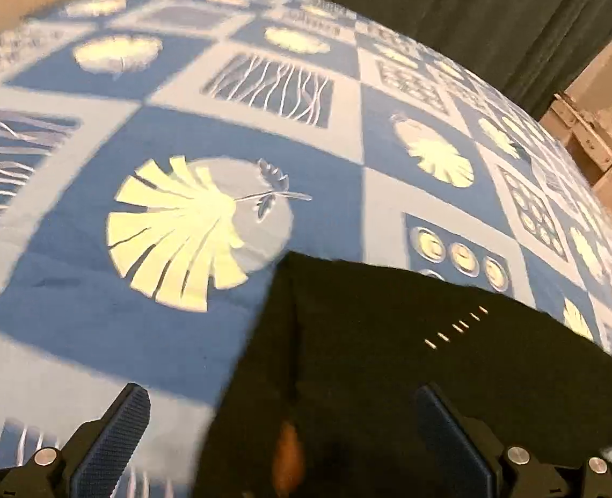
Which sits in front relative to the camera, the spot at column 512, row 222 or the spot at column 216, row 118?
A: the spot at column 512, row 222 B: the spot at column 216, row 118
Answer: B
So which is further, the spot at column 290, row 144 or the spot at column 48, row 403?
A: the spot at column 48, row 403 B: the spot at column 290, row 144
Answer: B
dist the spot at column 216, row 118 to the spot at column 48, row 403?
A: 27.0 centimetres B: 12.4 centimetres C: 58.6 centimetres
Answer: A
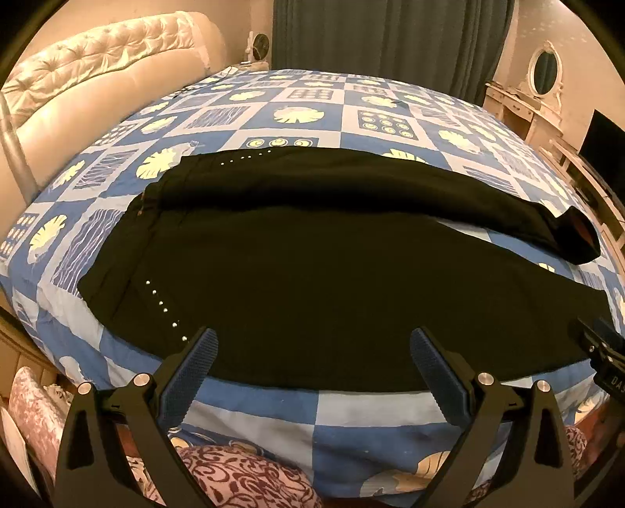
So which is further, the spot at column 184, row 331 or the spot at column 415, row 449?
A: the spot at column 415, row 449 B: the spot at column 184, row 331
Answer: B
dist the spot at column 477, row 352 to the spot at column 240, row 312?
A: 11.6 centimetres B: 21.9 centimetres
Answer: B
